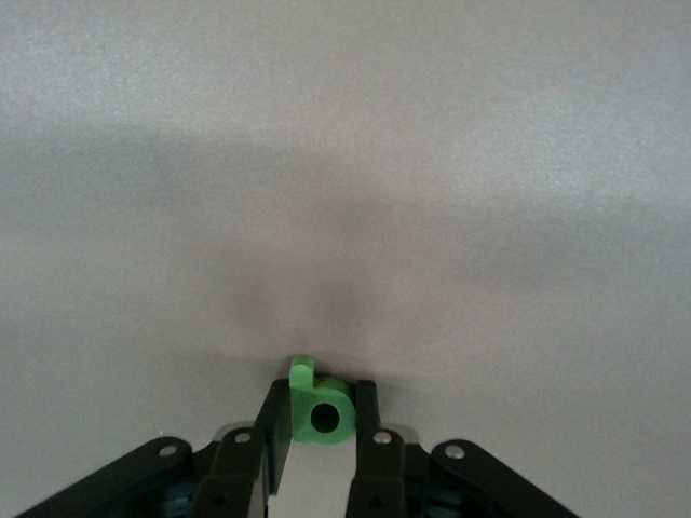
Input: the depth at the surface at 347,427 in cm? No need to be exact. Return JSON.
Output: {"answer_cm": 15}
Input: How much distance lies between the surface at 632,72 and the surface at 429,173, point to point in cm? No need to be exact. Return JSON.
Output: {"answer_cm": 7}
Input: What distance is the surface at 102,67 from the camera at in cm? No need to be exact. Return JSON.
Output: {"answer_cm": 13}
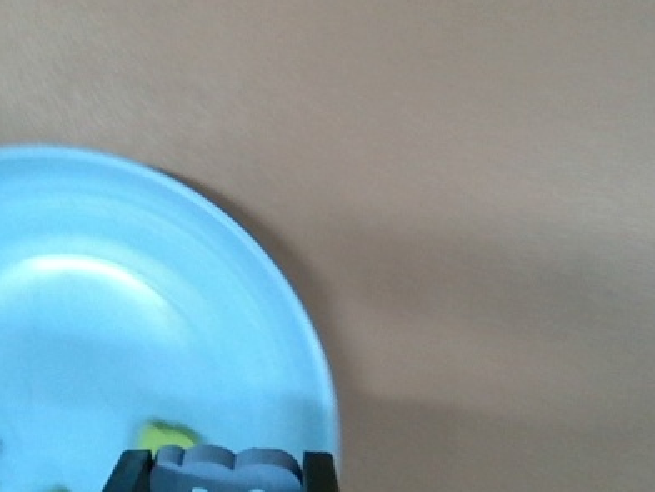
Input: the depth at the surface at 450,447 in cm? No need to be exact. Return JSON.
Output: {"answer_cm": 25}
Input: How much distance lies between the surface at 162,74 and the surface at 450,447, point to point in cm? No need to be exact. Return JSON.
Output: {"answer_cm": 17}
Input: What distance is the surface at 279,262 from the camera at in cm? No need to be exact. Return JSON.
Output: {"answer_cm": 24}
